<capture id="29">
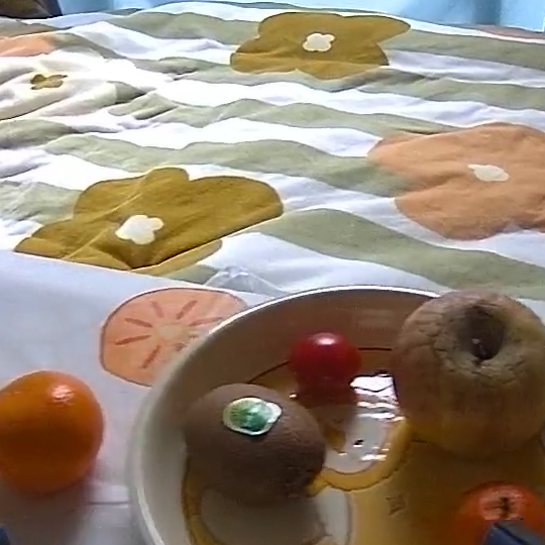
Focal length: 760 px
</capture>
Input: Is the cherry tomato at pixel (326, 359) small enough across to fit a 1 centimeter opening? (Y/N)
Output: N
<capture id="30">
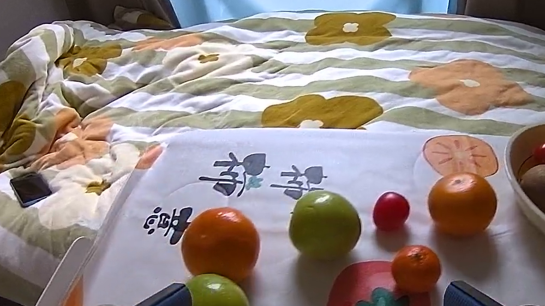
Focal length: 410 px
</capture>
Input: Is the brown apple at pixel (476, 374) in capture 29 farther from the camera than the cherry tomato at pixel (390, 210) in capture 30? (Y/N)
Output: N
